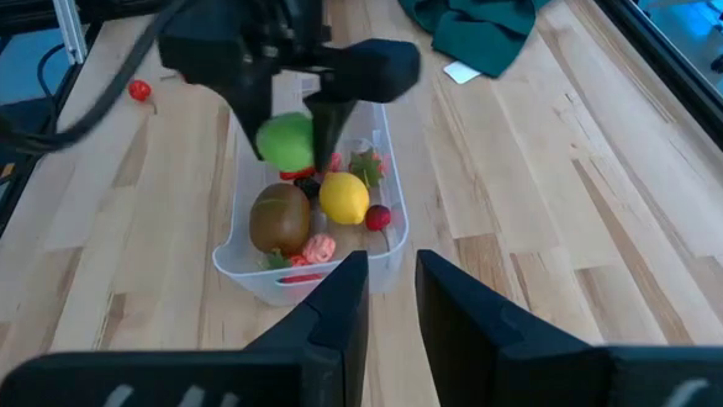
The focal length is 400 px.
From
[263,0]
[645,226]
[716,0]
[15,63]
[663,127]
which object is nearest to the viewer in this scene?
[263,0]

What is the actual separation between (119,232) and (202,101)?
0.635 ft

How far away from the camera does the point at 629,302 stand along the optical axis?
321mm

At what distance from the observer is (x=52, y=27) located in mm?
669

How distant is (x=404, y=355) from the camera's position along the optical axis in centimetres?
31.0

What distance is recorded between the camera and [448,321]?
0.08 meters

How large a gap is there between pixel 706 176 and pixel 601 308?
18.8 cm

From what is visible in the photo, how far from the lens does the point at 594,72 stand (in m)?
0.48

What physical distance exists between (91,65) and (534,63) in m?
0.61

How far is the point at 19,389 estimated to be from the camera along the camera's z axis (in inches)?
1.37

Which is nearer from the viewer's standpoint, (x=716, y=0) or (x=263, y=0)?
(x=263, y=0)

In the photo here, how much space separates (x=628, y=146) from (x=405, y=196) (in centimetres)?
23.9

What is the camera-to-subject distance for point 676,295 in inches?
12.68

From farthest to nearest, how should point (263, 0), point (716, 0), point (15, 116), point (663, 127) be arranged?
point (716, 0) → point (15, 116) → point (663, 127) → point (263, 0)

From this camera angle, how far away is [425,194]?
1.293ft

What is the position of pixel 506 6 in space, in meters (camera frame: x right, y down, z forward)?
(0.207, -0.282, 0.567)

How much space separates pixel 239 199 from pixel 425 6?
1.342 feet

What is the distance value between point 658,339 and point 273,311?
0.30m

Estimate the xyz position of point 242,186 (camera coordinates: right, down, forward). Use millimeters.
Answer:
(-124, -17, 413)

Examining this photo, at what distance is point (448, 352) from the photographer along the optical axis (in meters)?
0.08

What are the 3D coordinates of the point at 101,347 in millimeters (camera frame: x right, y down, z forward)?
(-217, 120, 328)

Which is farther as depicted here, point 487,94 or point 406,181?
point 487,94

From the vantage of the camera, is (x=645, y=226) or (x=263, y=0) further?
(x=645, y=226)
